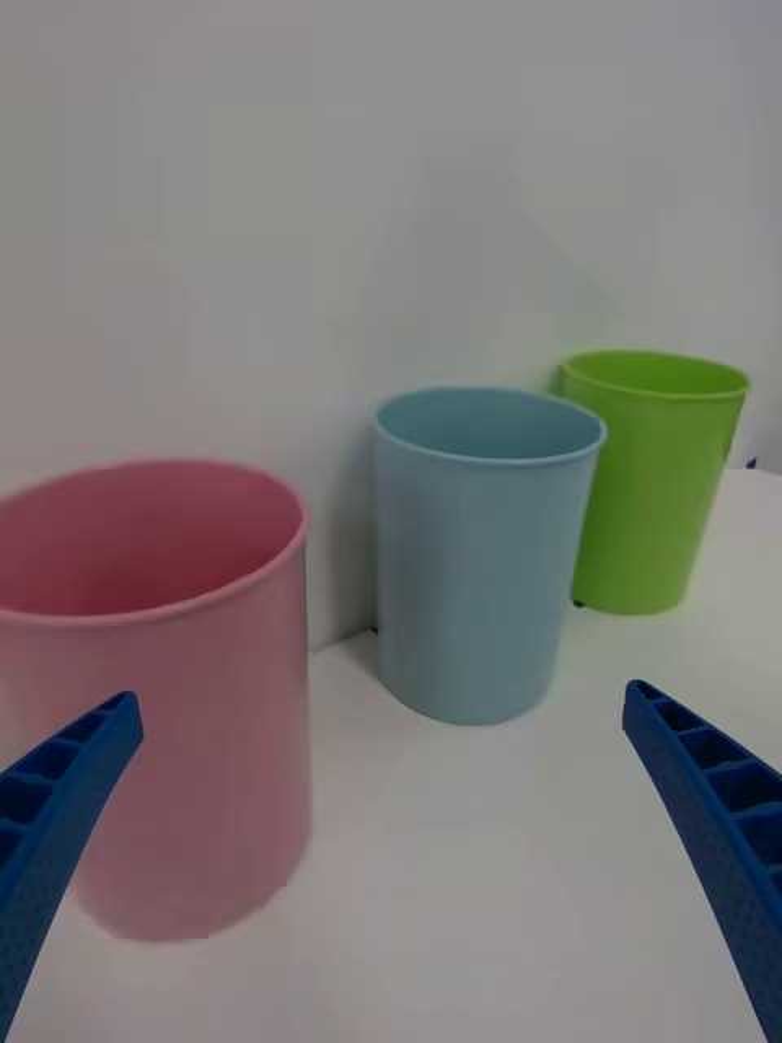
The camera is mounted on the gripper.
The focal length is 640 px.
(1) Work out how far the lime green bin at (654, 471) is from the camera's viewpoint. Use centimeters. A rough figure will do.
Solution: 55
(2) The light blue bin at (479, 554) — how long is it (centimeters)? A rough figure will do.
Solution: 27
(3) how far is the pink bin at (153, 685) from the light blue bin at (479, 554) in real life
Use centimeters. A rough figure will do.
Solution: 23
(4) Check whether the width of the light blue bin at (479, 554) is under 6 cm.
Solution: no
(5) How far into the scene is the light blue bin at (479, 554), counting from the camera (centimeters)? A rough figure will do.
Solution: 42
